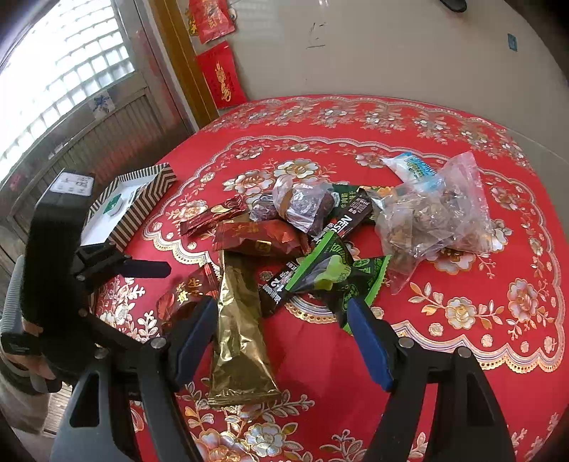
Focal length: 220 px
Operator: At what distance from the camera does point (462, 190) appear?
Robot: 0.139 m
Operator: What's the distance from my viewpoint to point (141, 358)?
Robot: 0.061 m
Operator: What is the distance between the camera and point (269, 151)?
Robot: 0.339 m
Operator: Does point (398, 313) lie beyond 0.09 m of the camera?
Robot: yep
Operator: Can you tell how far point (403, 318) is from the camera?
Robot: 0.137 m
